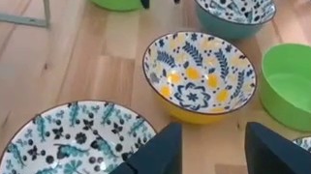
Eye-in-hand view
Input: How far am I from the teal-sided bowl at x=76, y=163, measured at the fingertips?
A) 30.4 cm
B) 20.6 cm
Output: B
